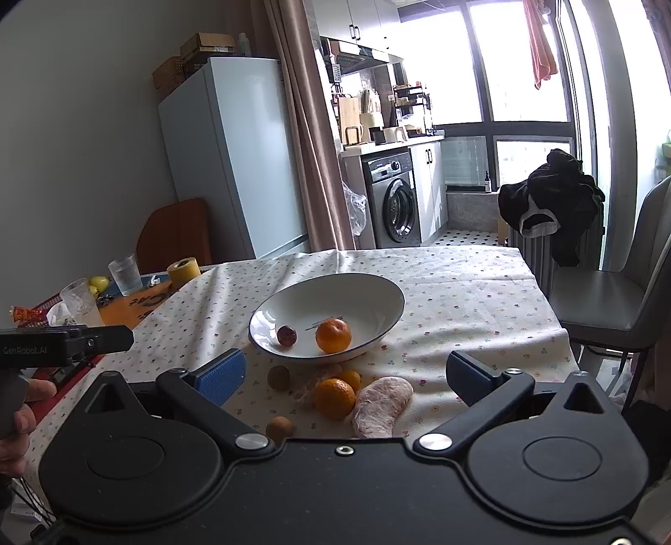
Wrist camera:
Looking through the camera, the round orange tangerine located at (334, 335) is about 0.36 m away.
In camera coordinates, the paler peeled segment located at (313, 384) has a depth of 0.31 m.
The image puts the spot at pixel (173, 45) at a depth of 1.17 m.
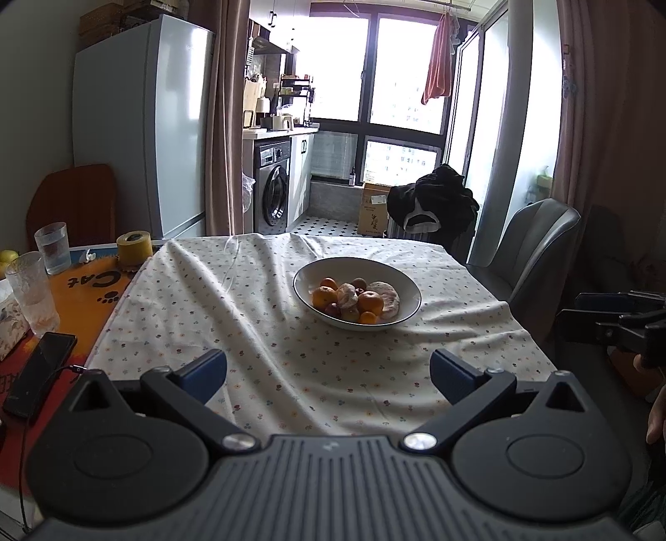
Looking through the camera, the white bowl located at (406, 283) is about 0.54 m away.
In camera coordinates, the grey chair located at (537, 258) has a depth of 0.96 m.
The image puts the pale pink oblong fruit located at (386, 294) at a depth of 0.51 m.
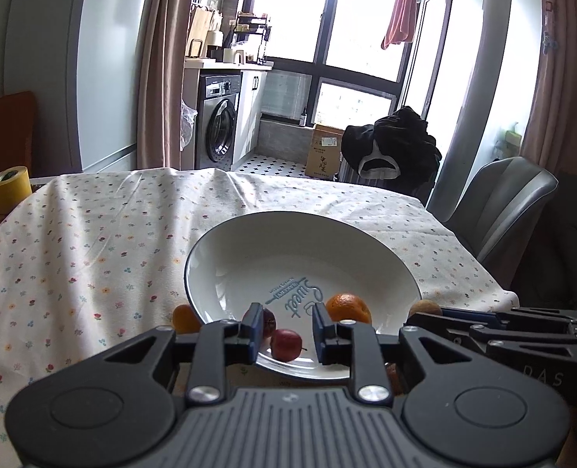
Looking through the camera, the white bowl located at (299, 260) is about 0.31 m away.
In camera coordinates, the orange located at (348, 308) has a depth of 0.21 m.
The image puts the spot at pixel (315, 158) at a depth of 2.49 m.
